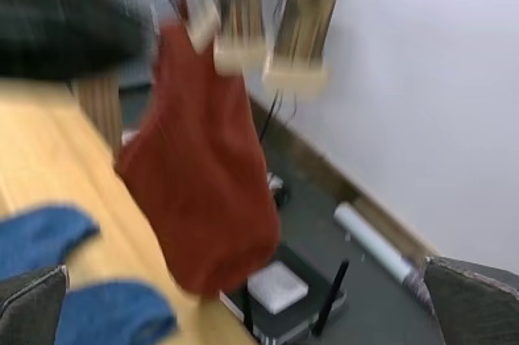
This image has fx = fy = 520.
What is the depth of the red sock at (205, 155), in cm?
27.5
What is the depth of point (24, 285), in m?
0.088
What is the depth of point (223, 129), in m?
0.255
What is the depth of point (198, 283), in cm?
32.4
